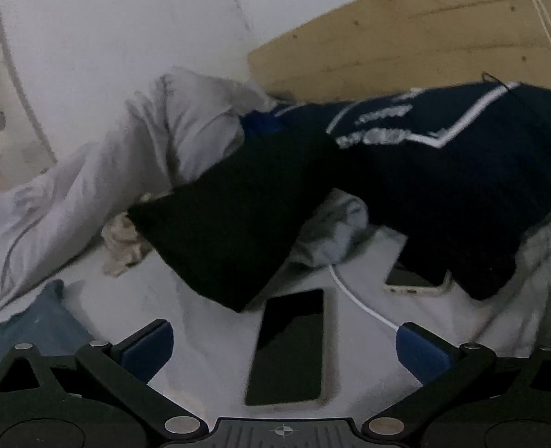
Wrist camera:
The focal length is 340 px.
est. distance the black garment @ (233,227) to the wooden headboard @ (427,33): 63.9cm.
viewer distance to the wooden headboard @ (427,33): 66.3cm.
closer one (point (501,315), the navy jacket @ (451,161)): Point (501,315).
the dark phone @ (289,347) to the navy jacket @ (451,161) dist: 27.8cm.
